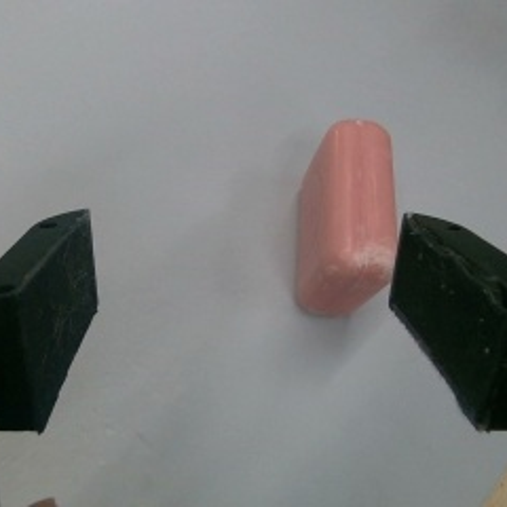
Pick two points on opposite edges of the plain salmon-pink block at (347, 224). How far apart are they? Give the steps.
Physical size ≈ 8.7 cm
Opposite edges: (344, 316), (351, 120)
Size in the image = √((351 − 344)² + (316 − 120)²) = 196 px
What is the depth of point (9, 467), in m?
0.174
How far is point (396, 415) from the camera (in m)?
0.199
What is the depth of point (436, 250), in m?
0.092
